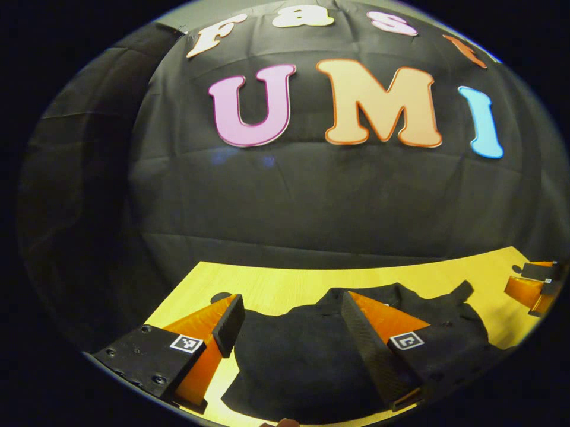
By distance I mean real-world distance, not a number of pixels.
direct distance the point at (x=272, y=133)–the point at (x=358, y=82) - 30.1 cm
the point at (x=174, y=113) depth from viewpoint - 55.0 cm
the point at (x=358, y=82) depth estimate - 35.7 cm
